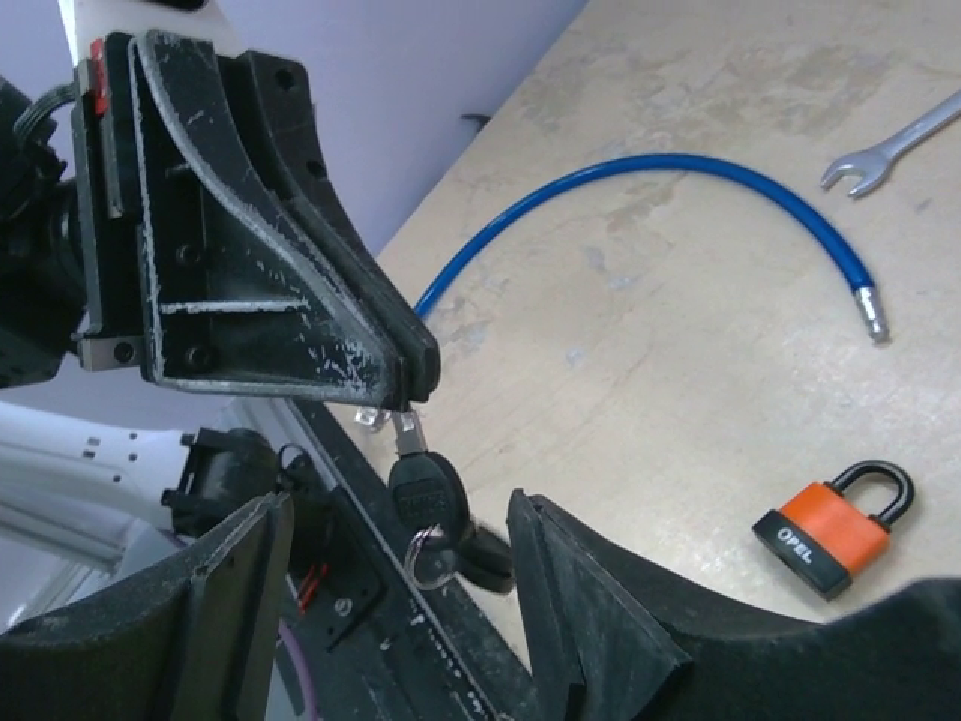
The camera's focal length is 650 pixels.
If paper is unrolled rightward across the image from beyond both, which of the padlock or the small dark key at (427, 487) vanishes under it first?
the small dark key
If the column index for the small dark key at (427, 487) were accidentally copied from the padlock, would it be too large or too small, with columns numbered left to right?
too large
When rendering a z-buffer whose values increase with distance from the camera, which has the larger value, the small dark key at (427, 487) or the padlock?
the padlock
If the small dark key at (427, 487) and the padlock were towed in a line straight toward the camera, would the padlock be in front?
no
